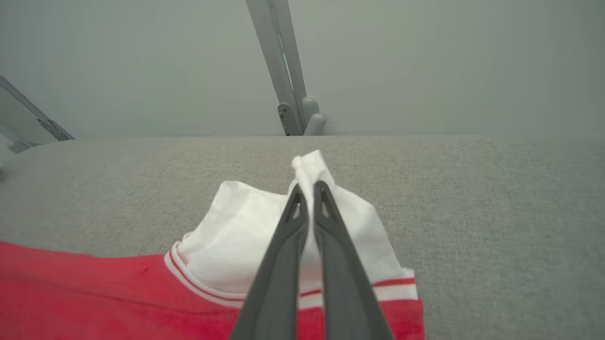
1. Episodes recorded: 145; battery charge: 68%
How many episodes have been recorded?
A total of 145 episodes have been recorded.
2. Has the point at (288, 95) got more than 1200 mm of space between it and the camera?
no
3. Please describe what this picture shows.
The picture shows a gripper's two dark fingers holding a raised fold of white fabric on a red and white cloth item, which lies on a grey surface in front of a pale wall.
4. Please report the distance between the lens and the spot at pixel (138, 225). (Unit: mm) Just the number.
237
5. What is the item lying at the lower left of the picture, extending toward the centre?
A red and white cloth item
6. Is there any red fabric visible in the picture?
Yes, red fabric is visible in the picture.
